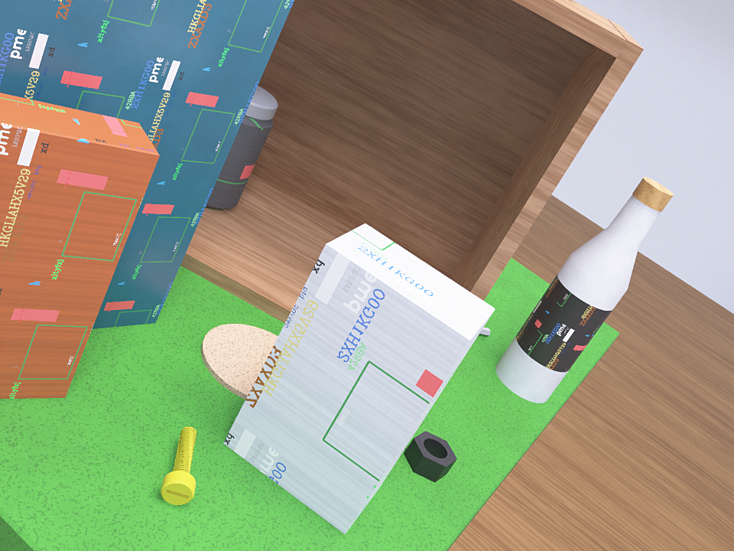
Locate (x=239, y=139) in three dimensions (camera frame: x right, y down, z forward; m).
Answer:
(-0.116, -0.124, 0.741)

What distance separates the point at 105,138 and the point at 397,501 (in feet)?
1.032

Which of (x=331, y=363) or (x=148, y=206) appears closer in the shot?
(x=331, y=363)

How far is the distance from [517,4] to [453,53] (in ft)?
0.243

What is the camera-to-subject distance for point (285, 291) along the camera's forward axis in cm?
71.3

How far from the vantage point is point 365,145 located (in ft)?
2.749

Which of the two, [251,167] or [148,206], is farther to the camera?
[251,167]

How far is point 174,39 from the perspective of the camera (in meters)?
0.464

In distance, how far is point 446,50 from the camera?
30.99 inches

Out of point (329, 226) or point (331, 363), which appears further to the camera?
point (329, 226)

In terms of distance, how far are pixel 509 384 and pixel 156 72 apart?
46.3 centimetres

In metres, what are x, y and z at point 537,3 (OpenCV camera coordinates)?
(0.118, -0.188, 0.561)

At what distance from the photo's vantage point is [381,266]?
47.4cm

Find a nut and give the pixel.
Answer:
[430,456]

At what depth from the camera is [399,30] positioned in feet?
2.591

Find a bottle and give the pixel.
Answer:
(579, 299)

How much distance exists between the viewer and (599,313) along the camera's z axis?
0.738 m

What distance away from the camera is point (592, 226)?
492.1 cm

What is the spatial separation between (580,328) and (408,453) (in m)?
0.228
